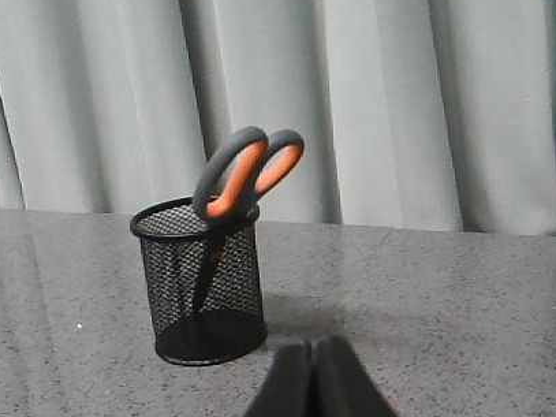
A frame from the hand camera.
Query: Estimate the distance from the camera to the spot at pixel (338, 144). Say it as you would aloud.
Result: seventy centimetres
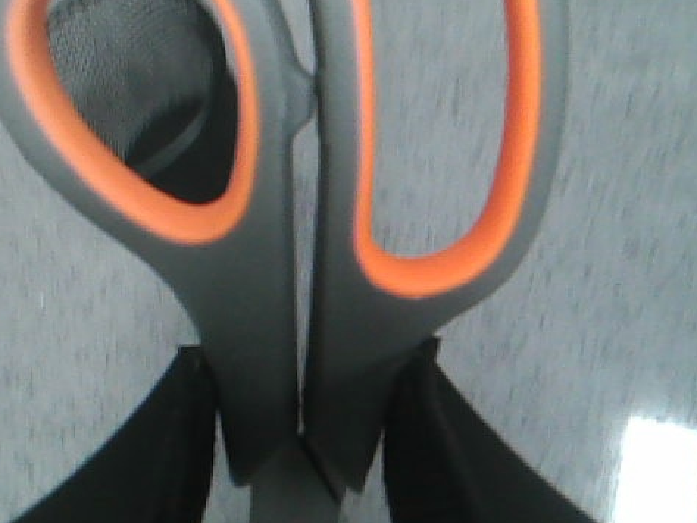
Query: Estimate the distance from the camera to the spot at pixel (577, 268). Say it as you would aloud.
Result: thirty-two centimetres
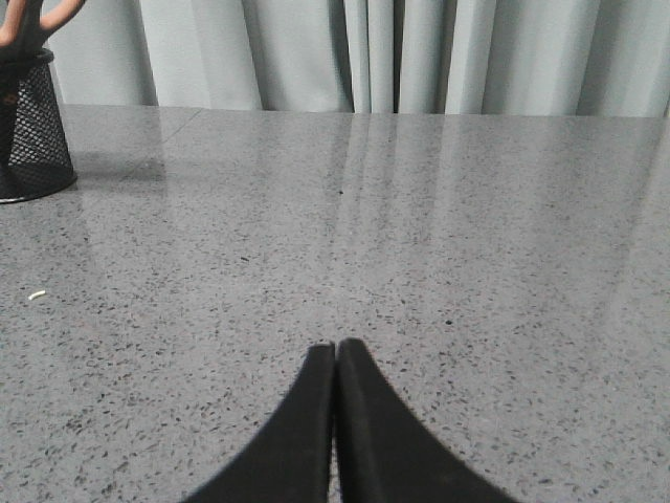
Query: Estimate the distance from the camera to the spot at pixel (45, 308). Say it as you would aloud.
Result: twenty-six centimetres
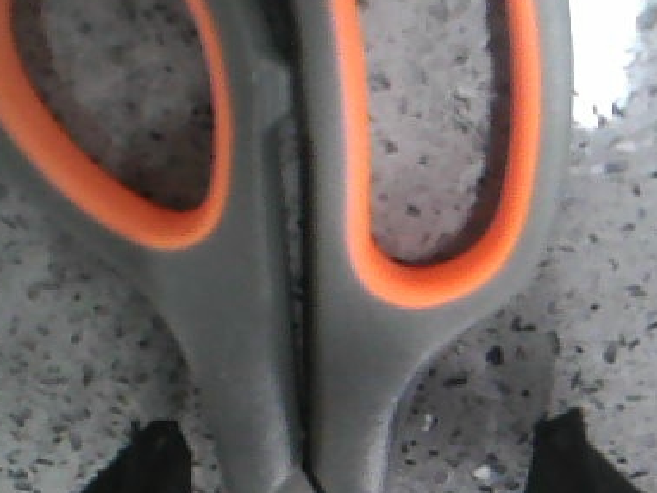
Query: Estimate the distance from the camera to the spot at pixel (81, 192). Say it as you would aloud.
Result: eleven centimetres
